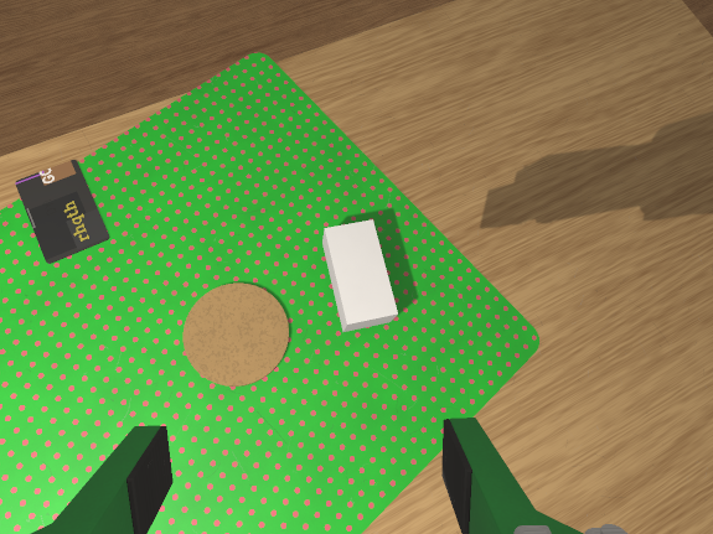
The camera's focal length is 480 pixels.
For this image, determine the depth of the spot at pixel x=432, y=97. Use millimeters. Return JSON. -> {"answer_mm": 494}
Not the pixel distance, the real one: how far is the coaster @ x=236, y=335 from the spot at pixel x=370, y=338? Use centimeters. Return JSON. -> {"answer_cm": 11}
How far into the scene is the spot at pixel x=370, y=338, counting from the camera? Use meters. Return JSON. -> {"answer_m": 0.41}
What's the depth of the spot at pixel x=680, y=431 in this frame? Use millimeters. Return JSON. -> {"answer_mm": 416}
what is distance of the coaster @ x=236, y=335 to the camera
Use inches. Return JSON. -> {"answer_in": 15}
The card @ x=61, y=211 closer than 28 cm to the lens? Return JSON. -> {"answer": false}
